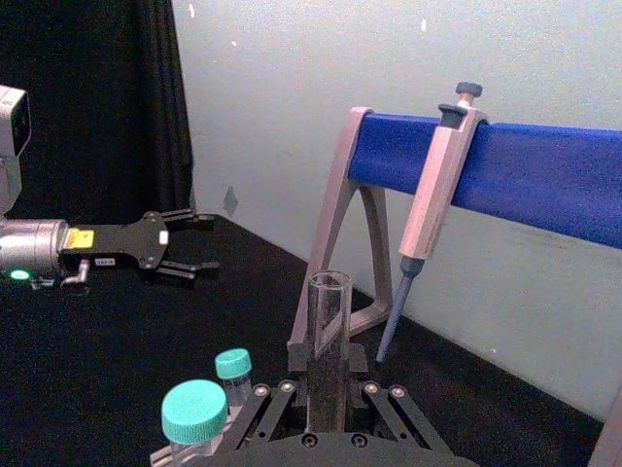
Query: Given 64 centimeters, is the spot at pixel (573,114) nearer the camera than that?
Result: Yes
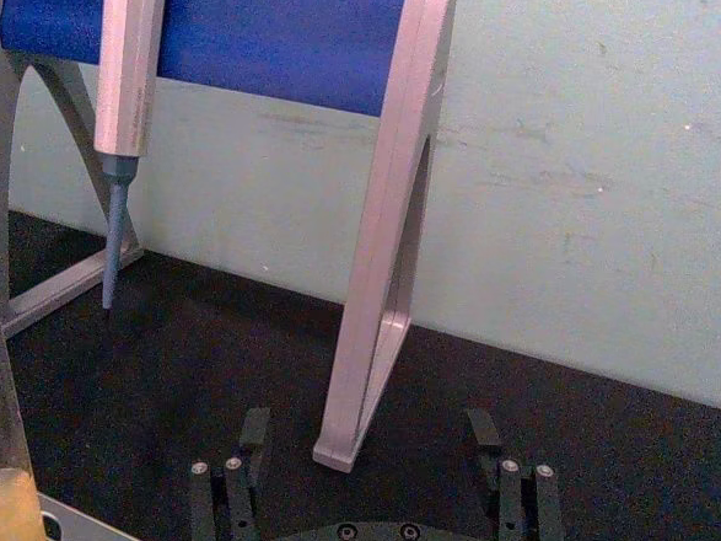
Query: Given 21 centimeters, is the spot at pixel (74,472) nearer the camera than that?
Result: No
